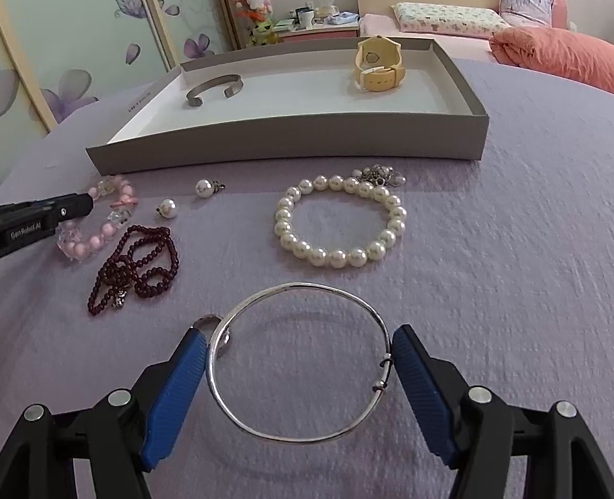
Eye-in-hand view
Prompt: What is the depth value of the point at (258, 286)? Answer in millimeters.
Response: 158 millimeters

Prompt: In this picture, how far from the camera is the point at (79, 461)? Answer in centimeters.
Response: 10.4 centimeters

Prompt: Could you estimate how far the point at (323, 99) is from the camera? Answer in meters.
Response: 0.275 meters

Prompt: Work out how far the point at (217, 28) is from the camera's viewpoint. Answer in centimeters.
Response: 167.1 centimeters

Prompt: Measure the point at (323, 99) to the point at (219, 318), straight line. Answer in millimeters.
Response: 221 millimeters

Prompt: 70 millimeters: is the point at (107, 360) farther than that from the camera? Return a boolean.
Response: true

